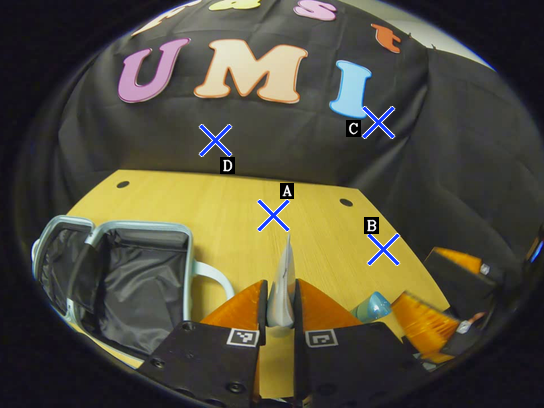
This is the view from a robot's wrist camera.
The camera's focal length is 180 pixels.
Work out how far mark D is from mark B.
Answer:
~653 millimetres
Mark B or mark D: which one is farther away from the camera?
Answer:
mark D
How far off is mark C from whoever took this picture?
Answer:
~570 millimetres
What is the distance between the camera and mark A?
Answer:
~492 millimetres
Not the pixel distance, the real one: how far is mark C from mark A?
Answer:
~593 millimetres
